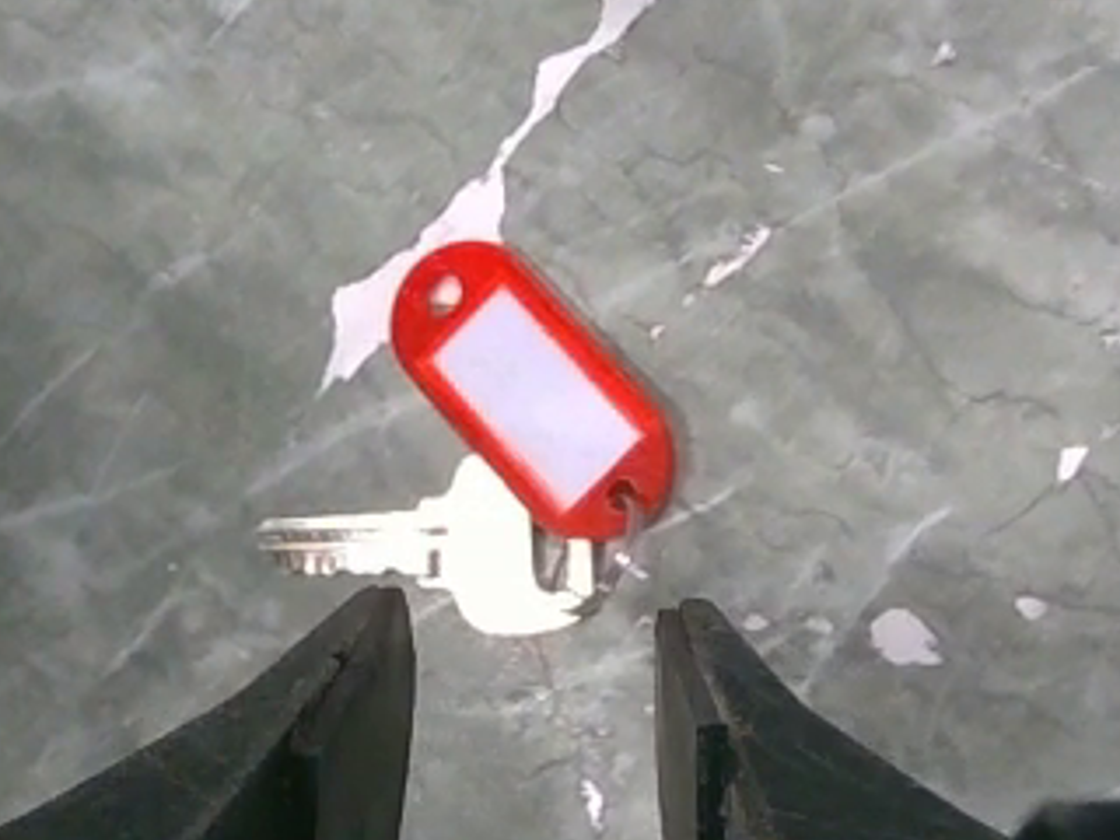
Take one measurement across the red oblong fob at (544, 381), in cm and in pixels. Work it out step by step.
Physical size ≈ 2.2 cm
Endpoints: (474, 445), (594, 337)
Apparent size = √((594 − 474)² + (445 − 337)²) = 161 px
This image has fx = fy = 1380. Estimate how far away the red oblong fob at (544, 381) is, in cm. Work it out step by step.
Depth = focal length × physical size / apparent size = 1380 × 2.2 / 161 = 18.9 cm
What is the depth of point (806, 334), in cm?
17.3
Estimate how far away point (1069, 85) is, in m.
0.16
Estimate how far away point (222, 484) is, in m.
0.21
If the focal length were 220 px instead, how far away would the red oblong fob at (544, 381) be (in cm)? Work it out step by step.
Depth = focal length × physical size / apparent size = 220 × 2.2 / 161 = 3.0 cm
